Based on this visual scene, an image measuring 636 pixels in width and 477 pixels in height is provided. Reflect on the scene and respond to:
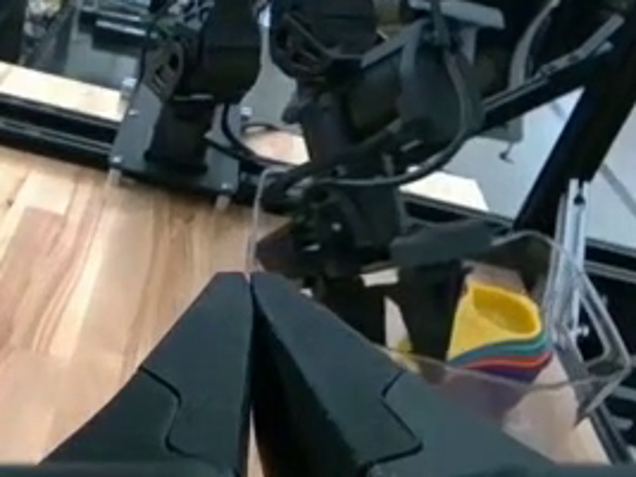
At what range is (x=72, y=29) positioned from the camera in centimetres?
268.0

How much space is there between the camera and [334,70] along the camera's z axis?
1.757ft

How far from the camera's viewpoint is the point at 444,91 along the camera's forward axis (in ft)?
1.661

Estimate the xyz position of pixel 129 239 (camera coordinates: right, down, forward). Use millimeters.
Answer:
(-166, 1, 666)

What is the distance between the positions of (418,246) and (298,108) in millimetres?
141

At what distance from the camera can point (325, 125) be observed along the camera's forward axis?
0.550 m

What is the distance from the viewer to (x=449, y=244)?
496mm

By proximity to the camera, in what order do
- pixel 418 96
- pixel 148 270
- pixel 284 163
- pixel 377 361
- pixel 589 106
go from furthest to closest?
pixel 284 163 → pixel 589 106 → pixel 148 270 → pixel 418 96 → pixel 377 361

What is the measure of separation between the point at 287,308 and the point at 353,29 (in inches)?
19.21

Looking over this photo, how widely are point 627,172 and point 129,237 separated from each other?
3224 mm

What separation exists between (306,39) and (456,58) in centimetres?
10.2

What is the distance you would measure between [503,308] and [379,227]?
0.138m

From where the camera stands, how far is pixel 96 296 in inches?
23.19

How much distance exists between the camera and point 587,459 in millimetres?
631

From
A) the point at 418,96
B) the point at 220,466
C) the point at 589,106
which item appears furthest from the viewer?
the point at 589,106

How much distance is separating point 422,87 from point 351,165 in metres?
0.076

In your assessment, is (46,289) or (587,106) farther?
(587,106)

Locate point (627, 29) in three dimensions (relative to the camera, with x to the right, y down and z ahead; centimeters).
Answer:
(26.5, -18.2, 71.0)

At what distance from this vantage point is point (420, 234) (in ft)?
1.637

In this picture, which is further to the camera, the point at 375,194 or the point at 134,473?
the point at 375,194

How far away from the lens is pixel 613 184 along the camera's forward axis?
338.2 cm

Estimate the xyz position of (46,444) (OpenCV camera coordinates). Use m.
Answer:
(-0.167, 0.128, 0.465)

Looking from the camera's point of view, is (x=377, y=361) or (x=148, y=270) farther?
(x=148, y=270)
